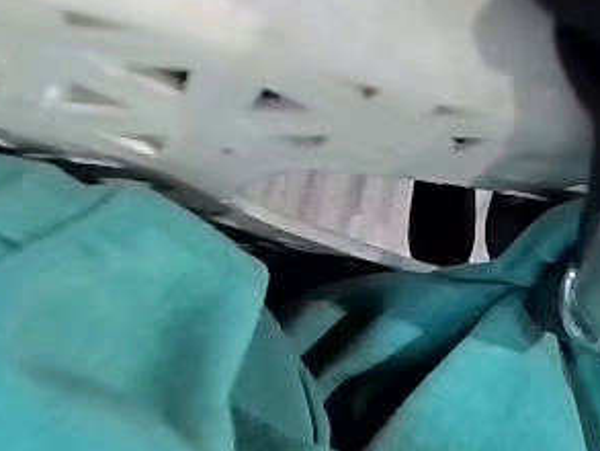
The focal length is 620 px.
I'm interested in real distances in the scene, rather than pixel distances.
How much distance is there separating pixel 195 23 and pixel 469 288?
0.061 meters

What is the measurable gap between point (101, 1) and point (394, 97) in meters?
0.039

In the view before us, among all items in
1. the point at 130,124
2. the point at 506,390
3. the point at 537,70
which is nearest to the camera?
the point at 537,70

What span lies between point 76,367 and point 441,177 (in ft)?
0.207

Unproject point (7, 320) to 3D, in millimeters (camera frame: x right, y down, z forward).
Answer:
(-39, 13, 97)

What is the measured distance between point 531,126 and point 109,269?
6.7cm

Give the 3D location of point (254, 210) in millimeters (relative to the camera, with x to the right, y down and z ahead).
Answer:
(-9, -4, 140)

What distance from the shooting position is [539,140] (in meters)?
0.080

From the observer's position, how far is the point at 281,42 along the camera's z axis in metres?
0.081

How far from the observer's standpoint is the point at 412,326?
10.7 centimetres

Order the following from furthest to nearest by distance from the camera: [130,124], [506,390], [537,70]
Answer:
[130,124]
[506,390]
[537,70]

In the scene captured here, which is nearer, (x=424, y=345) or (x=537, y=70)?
(x=537, y=70)

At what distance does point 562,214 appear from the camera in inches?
3.81

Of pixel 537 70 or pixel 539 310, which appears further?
pixel 539 310

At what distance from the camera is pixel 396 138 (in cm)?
9.8

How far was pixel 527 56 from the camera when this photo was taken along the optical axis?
68 millimetres

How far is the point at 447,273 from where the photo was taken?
109 mm

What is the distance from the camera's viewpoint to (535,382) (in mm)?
99

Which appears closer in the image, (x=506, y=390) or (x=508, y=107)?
(x=508, y=107)

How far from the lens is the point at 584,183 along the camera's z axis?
0.079 meters

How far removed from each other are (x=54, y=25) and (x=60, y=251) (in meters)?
0.033

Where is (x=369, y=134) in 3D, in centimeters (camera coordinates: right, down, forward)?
(1.1, -1.5, 10.1)
